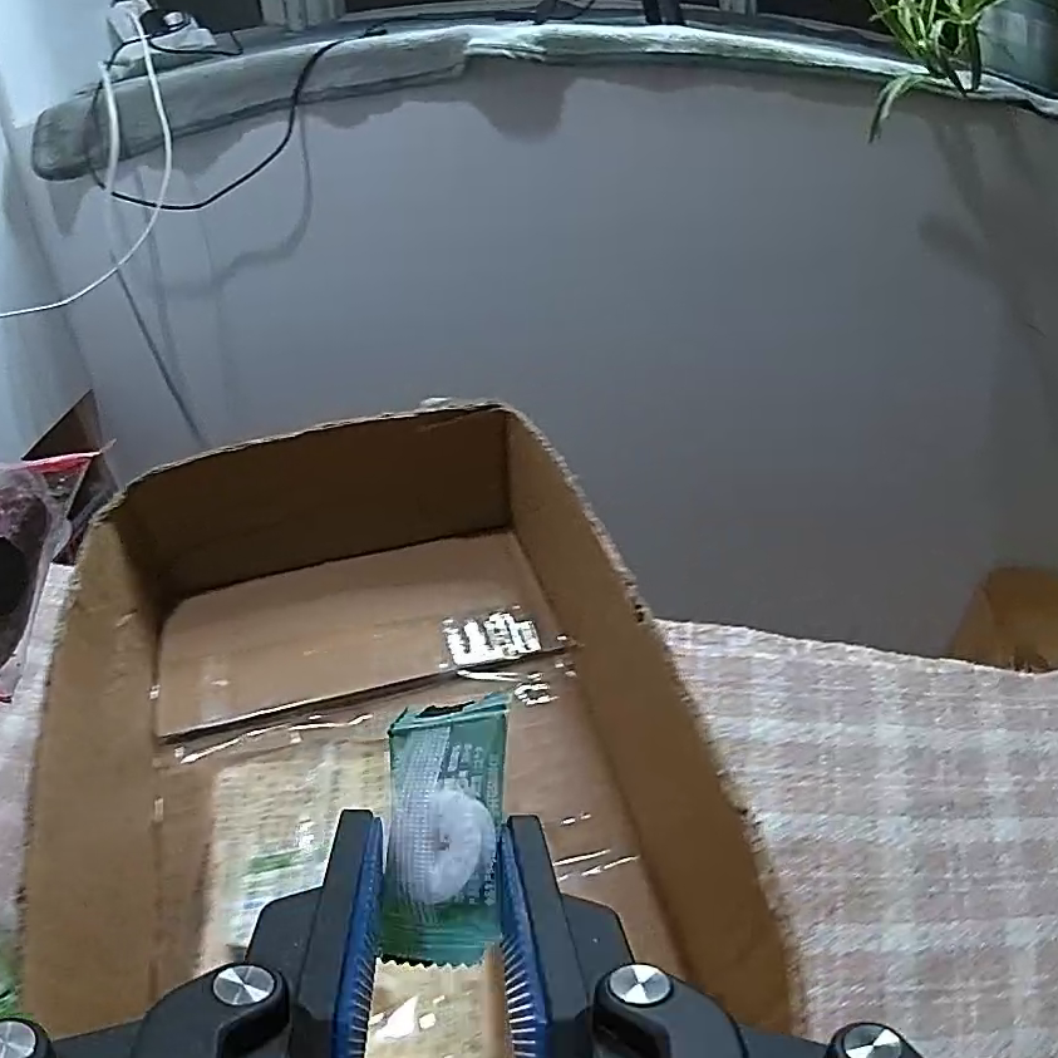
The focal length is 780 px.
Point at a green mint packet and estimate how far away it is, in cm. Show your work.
Position in the image: (456, 746)
Endpoints: (437, 963), (448, 707)
Apparent span = √((448 − 437)² + (963 − 707)²) = 256 px
True span ≈ 4.1 cm
Depth = focal length × true span ÷ apparent span = 780 × 4.1 ÷ 256 = 12.5 cm
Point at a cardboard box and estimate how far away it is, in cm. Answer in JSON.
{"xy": [323, 581], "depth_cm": 31.8}
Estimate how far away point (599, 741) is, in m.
0.252
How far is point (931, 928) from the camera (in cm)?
19.1
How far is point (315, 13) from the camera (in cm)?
97.7
